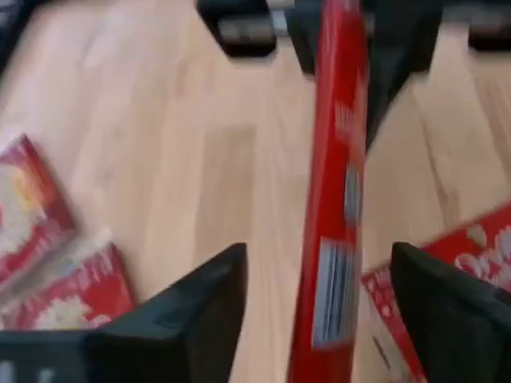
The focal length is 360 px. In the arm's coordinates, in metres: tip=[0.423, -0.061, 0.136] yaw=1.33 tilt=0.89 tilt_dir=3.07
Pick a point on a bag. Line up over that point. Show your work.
Bag: pixel (332, 187)
Going straight down, the gripper lands at: (322, 261)
Error right in the picture ~ 0.006 m
Error up in the picture ~ 0.012 m
Picture right, in the arm's axes = (cos(yaw), sin(yaw)) = (cos(1.33), sin(1.33)) = (0.238, 0.971)
Picture up, in the arm's axes = (-sin(yaw), cos(yaw)) = (-0.971, 0.238)
Move = error right * picture right + error up * picture up = 0.006 * (0.238, 0.971) + 0.012 * (-0.971, 0.238) = (-0.010, 0.009) m
New position = tip + move = (0.423, -0.061) + (-0.010, 0.009) = (0.413, -0.052) m
Length of the move = sqrt((-0.010)**2 + 0.009**2) = 0.013 m
Lined up before the move (within 0.02 m)? 0.013 < 0.02, so yes
